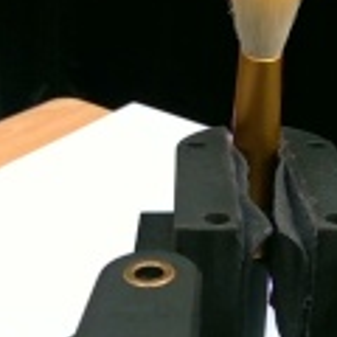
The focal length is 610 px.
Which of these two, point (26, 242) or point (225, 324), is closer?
point (225, 324)

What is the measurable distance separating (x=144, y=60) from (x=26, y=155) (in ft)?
2.504

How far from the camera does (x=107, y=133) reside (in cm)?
60.6

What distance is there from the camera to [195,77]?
120.3cm

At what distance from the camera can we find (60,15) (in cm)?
140.7

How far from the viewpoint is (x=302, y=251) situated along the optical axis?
0.086 m

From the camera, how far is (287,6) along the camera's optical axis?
0.341 feet

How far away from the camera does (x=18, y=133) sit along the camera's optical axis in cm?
63.0

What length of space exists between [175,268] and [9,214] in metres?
0.413

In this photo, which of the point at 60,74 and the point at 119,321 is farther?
the point at 60,74

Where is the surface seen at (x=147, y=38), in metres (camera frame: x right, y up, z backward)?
(-0.040, 0.263, -1.261)

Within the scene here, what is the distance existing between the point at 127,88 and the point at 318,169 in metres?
1.263

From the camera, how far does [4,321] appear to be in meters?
0.369

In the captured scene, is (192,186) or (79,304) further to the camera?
(79,304)

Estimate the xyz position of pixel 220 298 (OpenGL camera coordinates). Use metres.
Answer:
(0.007, -0.018, -0.084)

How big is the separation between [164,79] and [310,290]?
119.7 cm

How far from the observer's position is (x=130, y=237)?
17.95 inches

